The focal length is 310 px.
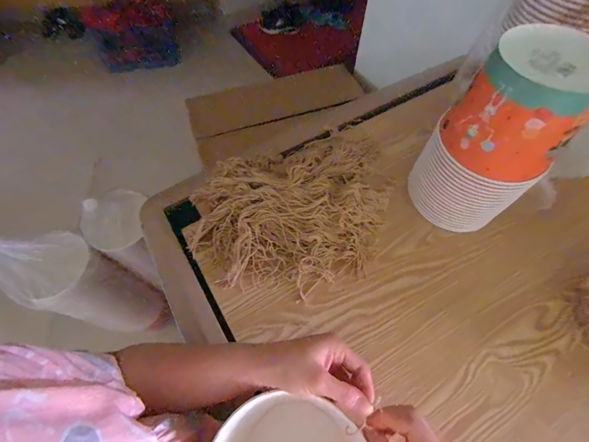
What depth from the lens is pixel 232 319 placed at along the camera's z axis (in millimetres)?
481

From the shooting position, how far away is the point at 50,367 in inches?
9.97

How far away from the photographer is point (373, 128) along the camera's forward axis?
64.7 cm

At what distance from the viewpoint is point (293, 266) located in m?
0.498

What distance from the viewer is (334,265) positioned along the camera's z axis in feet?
1.650

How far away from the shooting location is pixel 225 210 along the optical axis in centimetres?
50.7

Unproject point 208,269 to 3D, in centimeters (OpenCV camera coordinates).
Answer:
(-14.3, 8.0, 50.8)

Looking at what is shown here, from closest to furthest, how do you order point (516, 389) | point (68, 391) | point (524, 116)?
point (68, 391), point (524, 116), point (516, 389)

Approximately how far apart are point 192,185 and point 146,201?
0.359 feet

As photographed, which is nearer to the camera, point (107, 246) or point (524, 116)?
point (524, 116)

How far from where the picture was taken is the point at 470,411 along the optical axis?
16.56 inches

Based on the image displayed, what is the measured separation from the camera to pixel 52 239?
0.640m

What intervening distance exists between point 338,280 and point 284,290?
0.089 m

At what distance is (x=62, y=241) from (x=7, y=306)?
0.152m

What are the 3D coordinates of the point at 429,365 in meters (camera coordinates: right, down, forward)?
(0.196, 0.209, 0.449)

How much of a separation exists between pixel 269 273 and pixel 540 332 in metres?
0.419

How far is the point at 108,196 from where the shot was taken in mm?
664

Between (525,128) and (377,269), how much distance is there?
27.5cm

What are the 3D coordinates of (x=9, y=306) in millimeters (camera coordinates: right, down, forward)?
(-565, 170, 605)

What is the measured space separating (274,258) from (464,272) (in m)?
0.318

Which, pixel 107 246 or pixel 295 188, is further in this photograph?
pixel 107 246

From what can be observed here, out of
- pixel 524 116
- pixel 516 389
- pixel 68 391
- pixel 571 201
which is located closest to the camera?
pixel 68 391

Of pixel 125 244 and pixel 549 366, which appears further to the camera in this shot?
pixel 125 244
